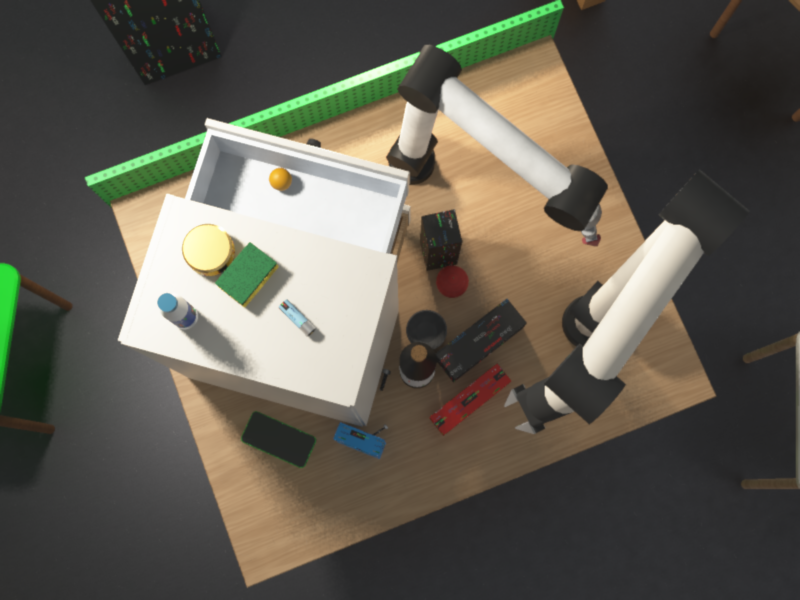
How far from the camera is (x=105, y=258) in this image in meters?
3.097

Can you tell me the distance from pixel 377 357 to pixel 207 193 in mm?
447

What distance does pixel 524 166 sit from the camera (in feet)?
5.727

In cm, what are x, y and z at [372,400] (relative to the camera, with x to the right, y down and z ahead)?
(-5.9, 21.7, 213.6)

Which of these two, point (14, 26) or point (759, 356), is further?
point (14, 26)

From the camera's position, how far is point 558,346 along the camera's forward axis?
86.24 inches

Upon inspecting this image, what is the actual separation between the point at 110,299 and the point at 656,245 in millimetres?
2016

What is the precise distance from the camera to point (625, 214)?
88.45 inches

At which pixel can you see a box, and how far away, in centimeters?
[359,440], 198.8 centimeters

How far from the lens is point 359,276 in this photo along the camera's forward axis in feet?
5.515

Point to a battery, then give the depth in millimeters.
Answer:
[296,317], 1647 millimeters

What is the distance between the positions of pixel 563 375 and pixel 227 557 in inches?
65.84

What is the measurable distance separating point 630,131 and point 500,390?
1.344 meters

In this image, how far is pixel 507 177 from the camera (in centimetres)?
226.4

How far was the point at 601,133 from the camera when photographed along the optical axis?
316.7cm

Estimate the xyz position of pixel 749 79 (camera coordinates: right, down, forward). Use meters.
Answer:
(1.131, -0.714, 3.199)

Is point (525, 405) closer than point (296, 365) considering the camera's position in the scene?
No

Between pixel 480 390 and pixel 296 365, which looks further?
pixel 480 390

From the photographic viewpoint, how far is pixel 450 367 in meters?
2.110
